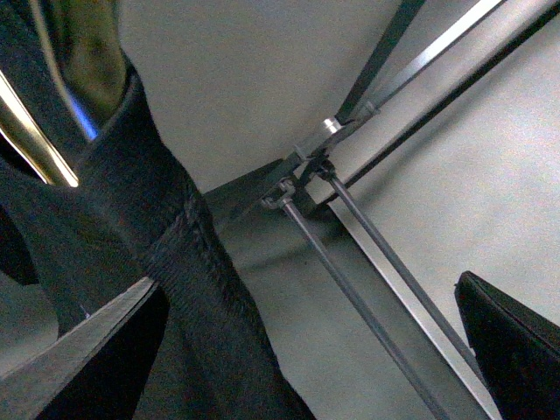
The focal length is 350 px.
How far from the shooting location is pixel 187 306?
0.282 ft

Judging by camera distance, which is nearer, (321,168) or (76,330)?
(76,330)

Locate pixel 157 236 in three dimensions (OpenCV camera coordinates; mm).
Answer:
(-29, 5, 83)

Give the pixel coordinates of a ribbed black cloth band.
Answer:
[176, 263]

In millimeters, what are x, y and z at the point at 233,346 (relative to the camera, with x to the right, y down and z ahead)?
(-12, 33, 88)

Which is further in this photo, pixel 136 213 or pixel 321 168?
pixel 321 168

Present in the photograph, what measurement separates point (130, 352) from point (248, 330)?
2.8 cm

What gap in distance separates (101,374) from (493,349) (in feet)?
0.292

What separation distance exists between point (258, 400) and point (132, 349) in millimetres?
35

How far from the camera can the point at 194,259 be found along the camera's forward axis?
0.085m

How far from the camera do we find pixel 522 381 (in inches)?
3.00

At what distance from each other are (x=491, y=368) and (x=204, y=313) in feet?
0.238

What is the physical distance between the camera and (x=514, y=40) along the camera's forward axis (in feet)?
2.725

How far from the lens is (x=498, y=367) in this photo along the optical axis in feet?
0.274

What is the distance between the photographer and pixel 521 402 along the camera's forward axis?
0.077 m

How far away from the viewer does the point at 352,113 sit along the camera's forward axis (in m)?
0.672

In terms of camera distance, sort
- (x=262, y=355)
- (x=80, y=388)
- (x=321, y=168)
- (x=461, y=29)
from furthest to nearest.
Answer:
(x=321, y=168)
(x=461, y=29)
(x=262, y=355)
(x=80, y=388)

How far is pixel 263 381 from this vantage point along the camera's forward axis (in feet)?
0.296
